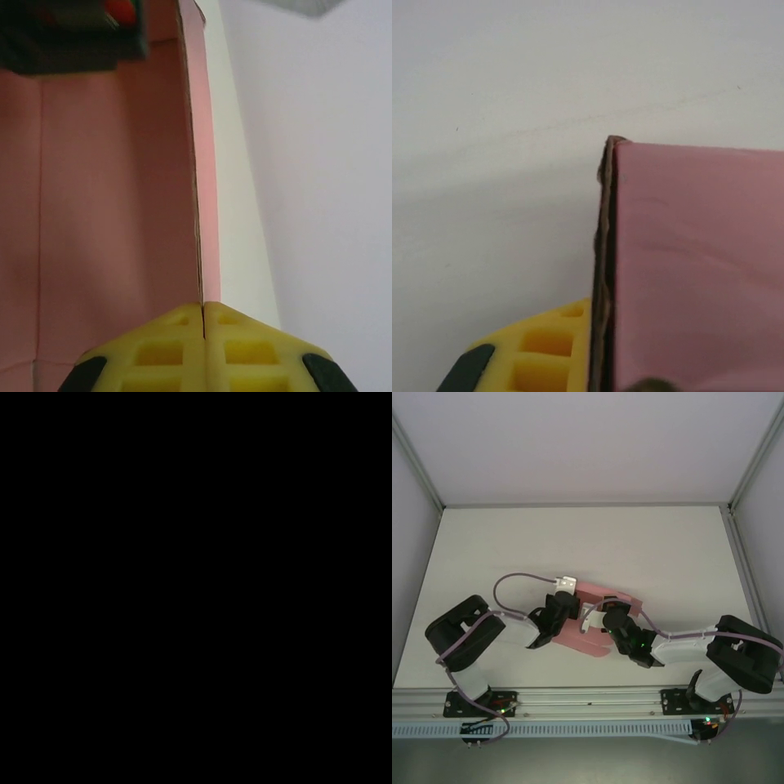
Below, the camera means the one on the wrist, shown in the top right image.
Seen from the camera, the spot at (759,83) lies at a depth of 21.5cm.
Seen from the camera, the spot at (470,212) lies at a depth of 17.0cm.
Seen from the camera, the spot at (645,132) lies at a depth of 19.5cm.
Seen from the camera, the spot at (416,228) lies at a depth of 16.7cm.
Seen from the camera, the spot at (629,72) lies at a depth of 23.2cm.
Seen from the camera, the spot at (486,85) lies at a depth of 23.4cm.
